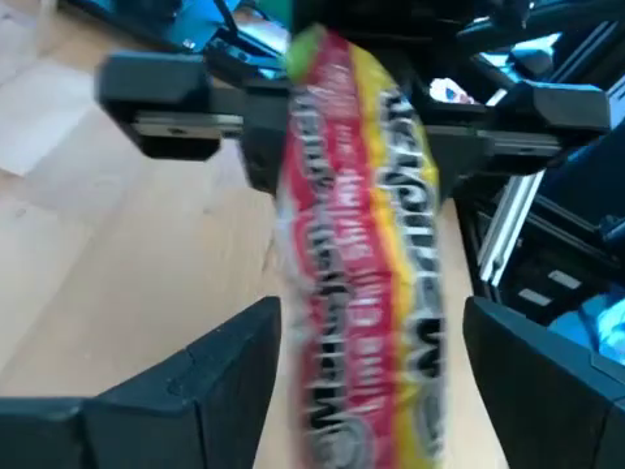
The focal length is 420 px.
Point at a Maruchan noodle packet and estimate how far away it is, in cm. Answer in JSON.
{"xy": [360, 248], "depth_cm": 10.8}
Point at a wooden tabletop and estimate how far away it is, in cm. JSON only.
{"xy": [55, 235], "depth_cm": 22.1}
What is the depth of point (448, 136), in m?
0.15
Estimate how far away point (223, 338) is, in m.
0.08
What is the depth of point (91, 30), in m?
0.34
